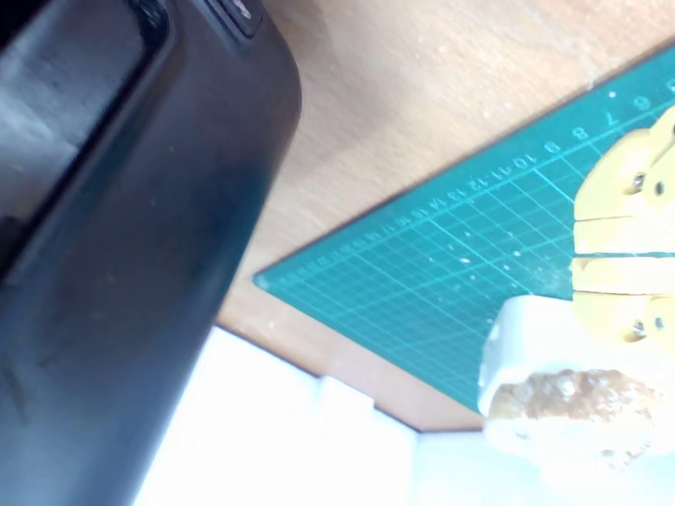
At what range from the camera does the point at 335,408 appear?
0.64m

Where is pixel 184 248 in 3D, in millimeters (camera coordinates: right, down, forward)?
(-50, -2, 166)

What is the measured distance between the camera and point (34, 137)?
126mm

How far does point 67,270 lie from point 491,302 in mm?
348

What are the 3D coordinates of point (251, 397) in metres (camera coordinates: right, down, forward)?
(-0.098, 0.165, 0.583)

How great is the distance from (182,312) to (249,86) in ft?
0.30

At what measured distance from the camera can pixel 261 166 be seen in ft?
0.68

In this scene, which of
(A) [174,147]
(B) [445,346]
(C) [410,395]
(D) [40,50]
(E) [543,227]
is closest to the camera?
(D) [40,50]

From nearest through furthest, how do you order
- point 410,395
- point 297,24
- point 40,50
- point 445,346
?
1. point 40,50
2. point 297,24
3. point 445,346
4. point 410,395

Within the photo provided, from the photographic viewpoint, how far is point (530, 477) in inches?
22.62

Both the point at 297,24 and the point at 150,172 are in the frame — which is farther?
the point at 297,24

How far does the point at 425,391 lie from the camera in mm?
608

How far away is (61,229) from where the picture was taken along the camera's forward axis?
127mm

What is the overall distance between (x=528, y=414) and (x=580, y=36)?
224mm

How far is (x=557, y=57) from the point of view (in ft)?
0.80

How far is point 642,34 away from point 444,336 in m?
0.31

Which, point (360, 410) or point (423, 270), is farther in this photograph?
point (360, 410)

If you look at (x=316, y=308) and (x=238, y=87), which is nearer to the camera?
(x=238, y=87)

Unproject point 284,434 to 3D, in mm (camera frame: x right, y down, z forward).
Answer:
(-61, 210, 593)

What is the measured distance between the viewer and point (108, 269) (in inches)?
5.46

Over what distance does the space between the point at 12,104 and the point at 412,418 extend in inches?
25.63

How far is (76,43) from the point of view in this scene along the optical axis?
0.14 m

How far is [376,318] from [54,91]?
15.26 inches
